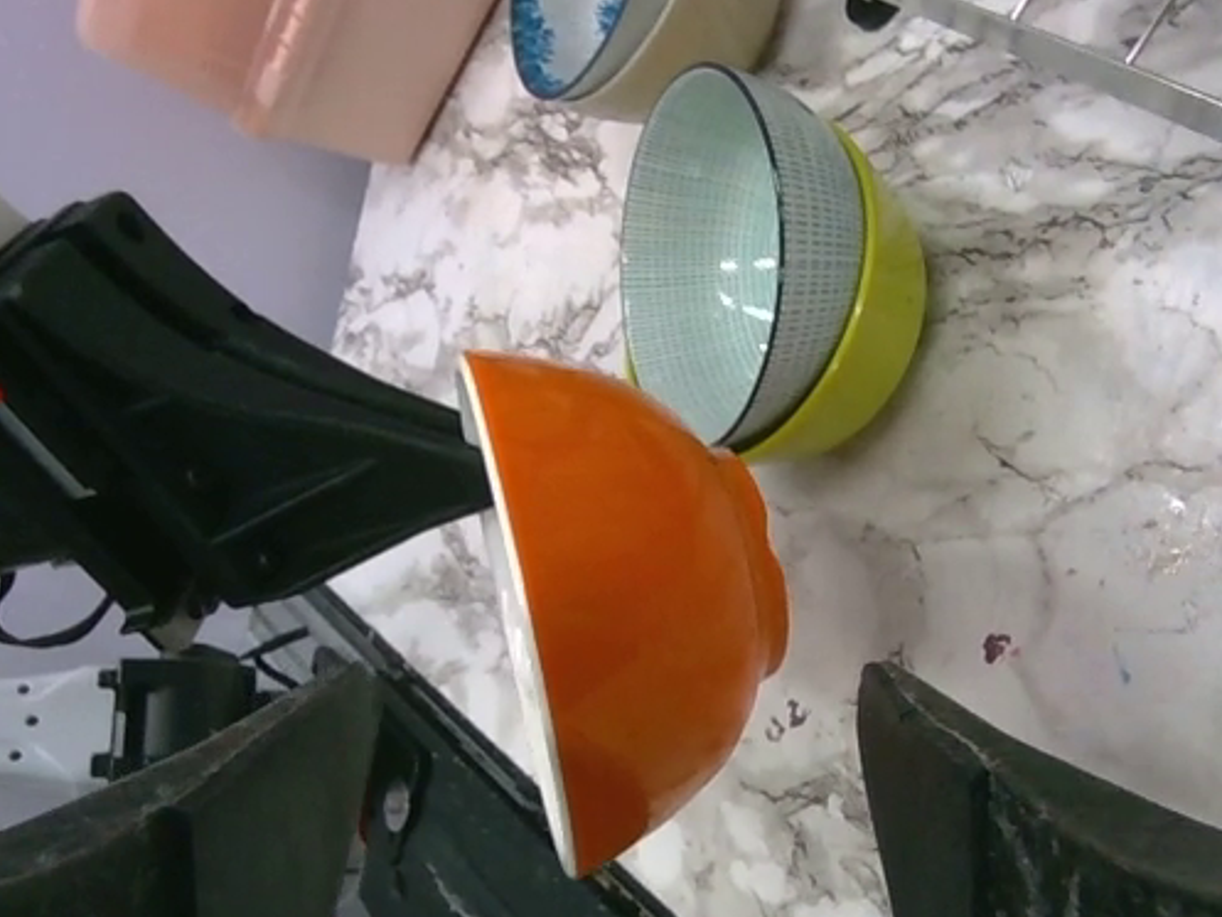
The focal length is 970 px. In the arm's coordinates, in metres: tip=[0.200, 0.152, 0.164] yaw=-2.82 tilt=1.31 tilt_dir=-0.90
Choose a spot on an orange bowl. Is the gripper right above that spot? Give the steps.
Orange bowl: pixel (645, 606)
Going straight down, the gripper lands at: (1121, 722)
Gap right in the image ≈ -0.010 m
Gap up in the image ≈ 0.015 m
Image right, in the arm's axes = (cos(yaw), sin(yaw)) = (cos(-2.82), sin(-2.82)) = (-0.949, -0.316)
Image up, in the arm's axes = (-sin(yaw), cos(yaw)) = (0.316, -0.949)
Move = gap right * image right + gap up * image up = -0.010 * (-0.949, -0.316) + 0.015 * (0.316, -0.949) = (0.014, -0.011) m
Target = tip + move = (0.200, 0.152) + (0.014, -0.011) = (0.214, 0.141) m
Distance to move = sqrt(0.014^2 + (-0.011)^2) = 0.018 m
Lined up (within 0.02 m)? 0.018 < 0.02, so yes
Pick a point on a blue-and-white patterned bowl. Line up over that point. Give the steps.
Blue-and-white patterned bowl: pixel (583, 11)
Going straight down, the gripper lands at: (1121, 722)
Gap right in the image ≈ -0.161 m
Gap up in the image ≈ 0.314 m
Image right, in the arm's axes = (cos(yaw), sin(yaw)) = (cos(-2.82), sin(-2.82)) = (-0.949, -0.316)
Image up, in the arm's axes = (-sin(yaw), cos(yaw)) = (0.316, -0.949)
Move = gap right * image right + gap up * image up = -0.161 * (-0.949, -0.316) + 0.314 * (0.316, -0.949) = (0.252, -0.247) m
Target = tip + move = (0.200, 0.152) + (0.252, -0.247) = (0.452, -0.095) m
Distance to move = sqrt(0.252^2 + (-0.247)^2) = 0.353 m
Lined up before moving (within 0.02 m)? 0.353 >= 0.02, so no
